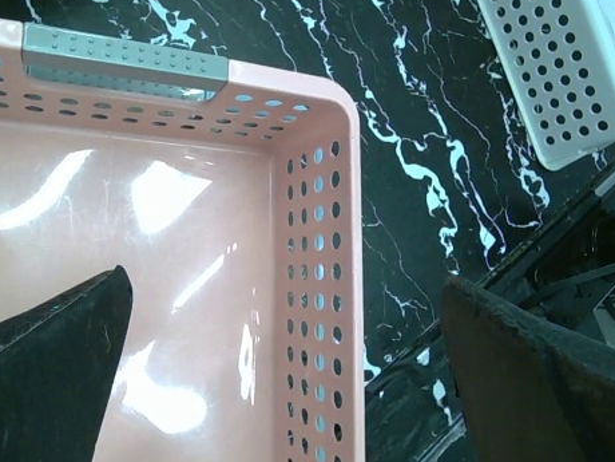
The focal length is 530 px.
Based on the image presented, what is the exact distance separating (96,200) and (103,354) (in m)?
0.16

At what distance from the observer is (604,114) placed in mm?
415

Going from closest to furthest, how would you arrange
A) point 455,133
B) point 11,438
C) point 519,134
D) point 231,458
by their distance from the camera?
point 11,438 < point 231,458 < point 455,133 < point 519,134

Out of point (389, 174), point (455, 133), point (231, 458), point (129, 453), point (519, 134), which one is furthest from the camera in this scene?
point (519, 134)

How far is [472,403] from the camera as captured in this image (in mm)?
124

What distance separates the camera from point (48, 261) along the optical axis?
0.856ft

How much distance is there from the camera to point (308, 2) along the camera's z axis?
37.9 centimetres

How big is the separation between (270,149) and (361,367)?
13.8cm

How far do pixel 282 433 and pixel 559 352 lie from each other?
238mm

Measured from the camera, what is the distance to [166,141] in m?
0.29

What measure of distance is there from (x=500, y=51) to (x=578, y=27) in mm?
70

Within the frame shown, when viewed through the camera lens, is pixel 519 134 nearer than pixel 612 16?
No

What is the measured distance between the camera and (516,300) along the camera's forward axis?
1.473ft

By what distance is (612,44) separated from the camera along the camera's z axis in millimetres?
399

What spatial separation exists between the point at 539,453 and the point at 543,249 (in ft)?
1.35

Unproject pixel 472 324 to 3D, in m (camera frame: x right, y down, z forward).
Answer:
(0.038, 0.022, 0.124)

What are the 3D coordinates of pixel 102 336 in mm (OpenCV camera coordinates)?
(-51, 26, 127)

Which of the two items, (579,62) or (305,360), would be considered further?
(579,62)

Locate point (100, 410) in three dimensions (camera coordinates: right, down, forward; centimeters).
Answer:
(-5.1, 4.4, 12.7)

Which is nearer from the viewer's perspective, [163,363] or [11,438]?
[11,438]

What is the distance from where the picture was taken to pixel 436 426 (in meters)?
0.40

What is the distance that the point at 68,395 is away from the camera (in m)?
0.11

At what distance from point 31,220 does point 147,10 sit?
156 millimetres
